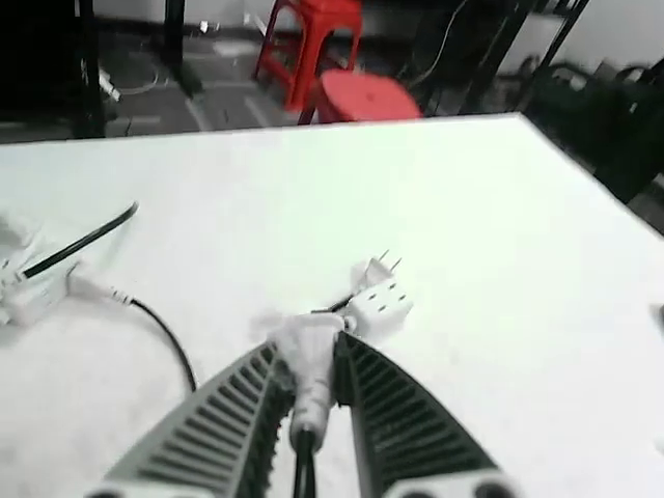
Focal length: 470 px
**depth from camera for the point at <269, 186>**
It's roughly 14.9 in from the lens.

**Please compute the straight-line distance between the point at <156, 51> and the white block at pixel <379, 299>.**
approx 66.6 in

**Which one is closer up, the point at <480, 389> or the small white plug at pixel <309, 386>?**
Pretty sure it's the small white plug at pixel <309, 386>.

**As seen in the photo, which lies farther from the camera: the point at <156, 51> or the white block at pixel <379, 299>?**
The point at <156, 51>, I'd say.

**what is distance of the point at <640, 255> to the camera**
It's roughly 18.2 in from the lens.

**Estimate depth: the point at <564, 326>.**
14.9 in.

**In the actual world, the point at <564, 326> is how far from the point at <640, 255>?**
Roughly 6.0 in.

